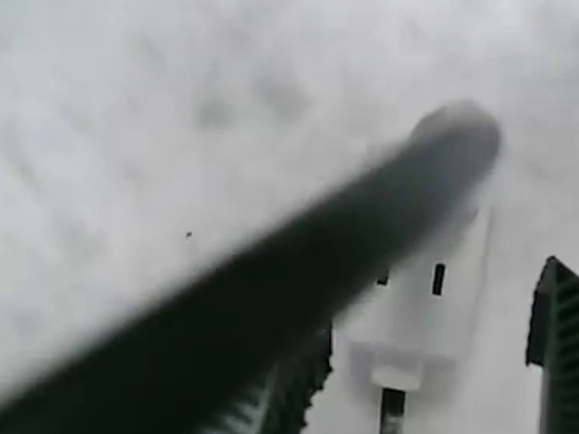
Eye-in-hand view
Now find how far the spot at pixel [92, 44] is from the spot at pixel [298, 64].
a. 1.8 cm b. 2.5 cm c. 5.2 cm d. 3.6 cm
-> c. 5.2 cm
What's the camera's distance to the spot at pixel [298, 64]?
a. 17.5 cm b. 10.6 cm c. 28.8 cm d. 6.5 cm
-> a. 17.5 cm
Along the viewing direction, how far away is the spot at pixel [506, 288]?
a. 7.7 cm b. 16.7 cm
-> b. 16.7 cm
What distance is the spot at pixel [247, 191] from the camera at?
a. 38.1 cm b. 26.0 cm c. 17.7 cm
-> c. 17.7 cm
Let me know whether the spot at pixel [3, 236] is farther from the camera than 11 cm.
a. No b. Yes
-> b. Yes
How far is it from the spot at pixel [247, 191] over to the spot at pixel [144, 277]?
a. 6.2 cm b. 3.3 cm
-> b. 3.3 cm
